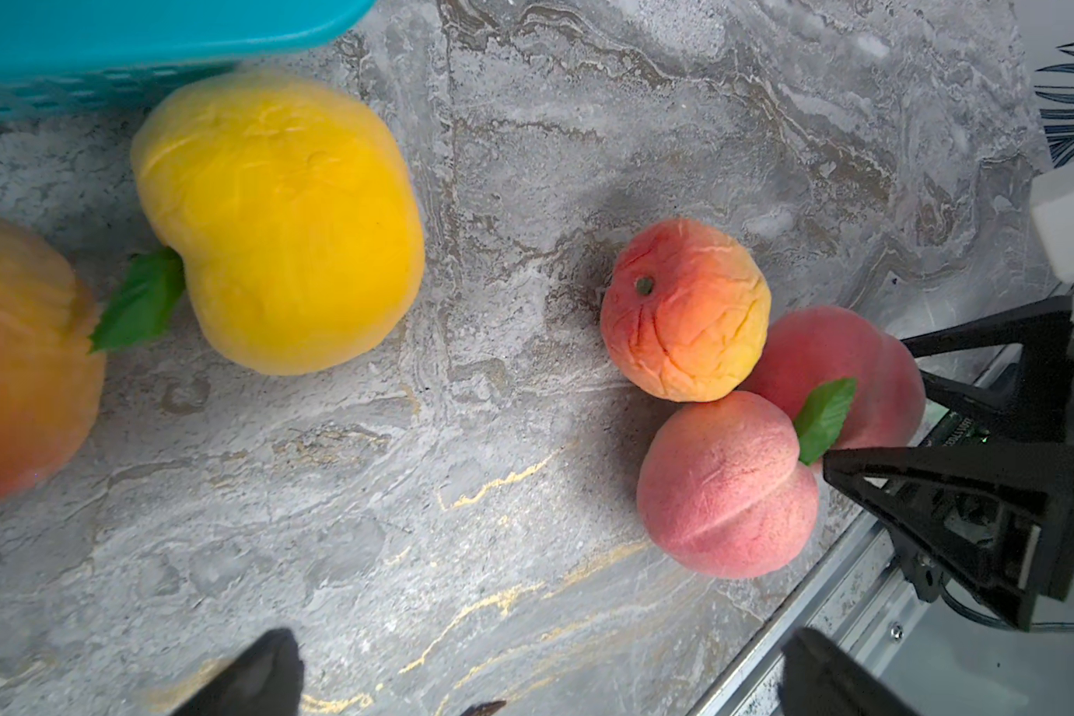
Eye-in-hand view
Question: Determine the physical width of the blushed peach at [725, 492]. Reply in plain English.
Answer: Measured across, the blushed peach at [725, 492] comes to 2.6 inches.

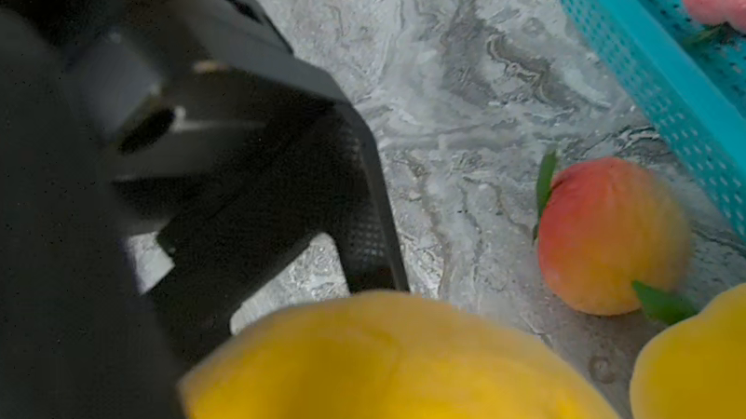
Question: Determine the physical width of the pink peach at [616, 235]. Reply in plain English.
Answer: Measured across, the pink peach at [616, 235] comes to 2.6 inches.

